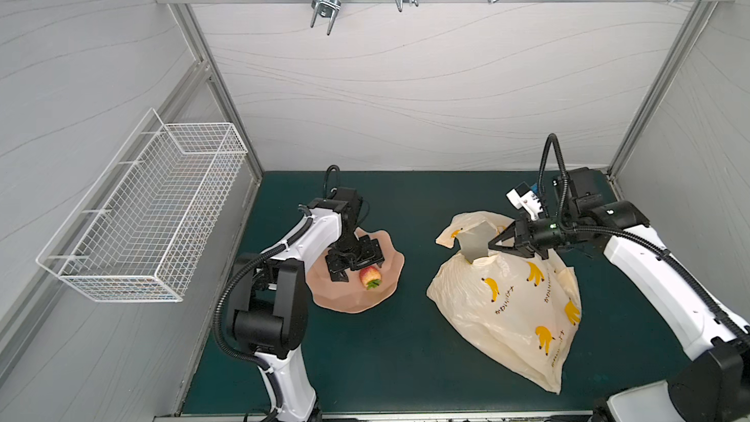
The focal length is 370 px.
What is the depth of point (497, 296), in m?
0.73
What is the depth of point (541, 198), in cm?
72.9
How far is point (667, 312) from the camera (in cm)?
48.6
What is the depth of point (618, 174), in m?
1.27
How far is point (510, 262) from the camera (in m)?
0.76
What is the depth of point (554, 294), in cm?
84.3
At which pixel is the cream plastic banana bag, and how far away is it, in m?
(524, 313), 0.787 m
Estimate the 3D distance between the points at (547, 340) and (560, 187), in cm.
33.2
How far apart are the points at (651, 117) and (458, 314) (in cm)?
83.2
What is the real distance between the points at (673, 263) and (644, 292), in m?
0.05
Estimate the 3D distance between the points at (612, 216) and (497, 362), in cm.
42.5
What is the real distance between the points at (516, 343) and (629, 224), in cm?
33.6
